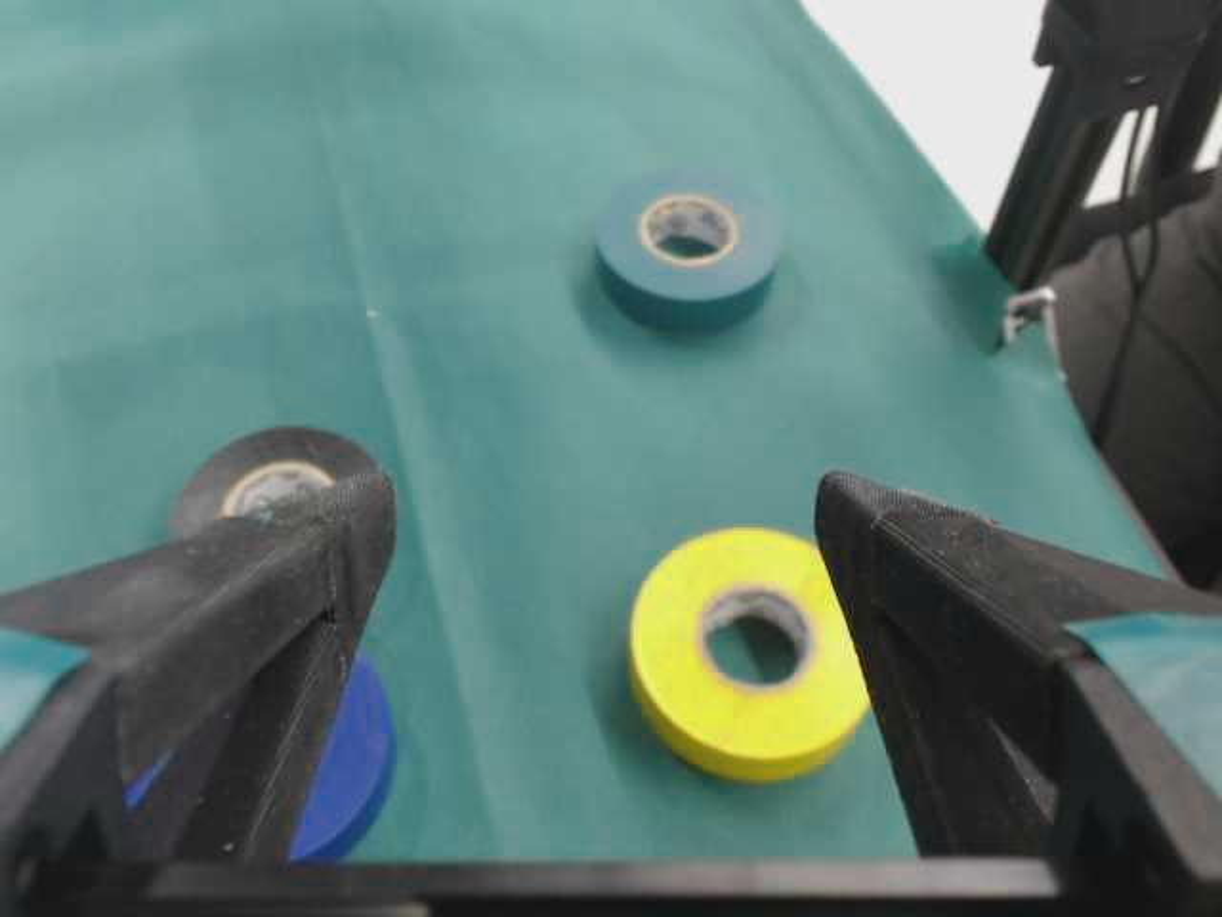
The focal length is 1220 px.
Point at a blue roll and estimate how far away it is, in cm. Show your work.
Pixel: (690, 243)
Endpoints: (597, 245), (778, 258)
Size in pixels = √((778 − 597)² + (258 − 245)²) = 181 px
Real size ≈ 6.9 cm
Distance from the camera = focal length × real size / size in pixels = 1220 × 6.9 / 181 = 46.5 cm
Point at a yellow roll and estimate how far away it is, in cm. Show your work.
Pixel: (739, 730)
Endpoints: (699, 537), (779, 778)
Size in pixels = √((779 − 699)² + (778 − 537)²) = 254 px
Real size ≈ 7.8 cm
Distance from the camera = focal length × real size / size in pixels = 1220 × 7.8 / 254 = 37.5 cm
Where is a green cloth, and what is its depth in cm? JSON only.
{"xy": [308, 211], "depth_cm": 49.3}
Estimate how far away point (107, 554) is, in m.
0.397
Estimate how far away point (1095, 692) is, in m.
0.091
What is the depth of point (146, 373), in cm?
44.1
